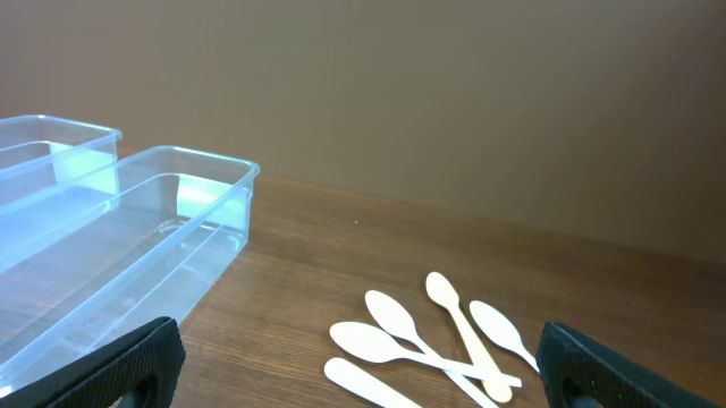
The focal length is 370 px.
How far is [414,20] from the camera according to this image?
51.6 centimetres

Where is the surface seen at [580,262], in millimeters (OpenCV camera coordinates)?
(330, 90, 547)

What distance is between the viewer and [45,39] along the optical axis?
609mm

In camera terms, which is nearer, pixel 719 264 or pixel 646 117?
pixel 646 117

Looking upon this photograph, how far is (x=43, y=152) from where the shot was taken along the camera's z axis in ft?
1.549

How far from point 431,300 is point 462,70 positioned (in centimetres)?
33.3

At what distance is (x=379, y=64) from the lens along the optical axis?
21.57 inches

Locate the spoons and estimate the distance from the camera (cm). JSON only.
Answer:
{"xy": [391, 315], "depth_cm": 37.9}

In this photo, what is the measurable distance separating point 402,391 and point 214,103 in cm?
52.7

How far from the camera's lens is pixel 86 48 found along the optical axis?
0.605 metres

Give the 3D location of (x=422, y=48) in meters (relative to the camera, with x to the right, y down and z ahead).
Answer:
(0.091, -0.223, 0.530)

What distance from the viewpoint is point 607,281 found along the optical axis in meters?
0.509

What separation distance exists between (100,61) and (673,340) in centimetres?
90.7

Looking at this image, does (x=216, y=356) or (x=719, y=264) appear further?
(x=719, y=264)

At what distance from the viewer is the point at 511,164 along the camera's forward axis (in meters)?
0.584

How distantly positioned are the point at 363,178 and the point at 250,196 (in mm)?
249

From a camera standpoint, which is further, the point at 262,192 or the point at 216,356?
the point at 262,192

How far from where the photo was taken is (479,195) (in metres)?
0.614
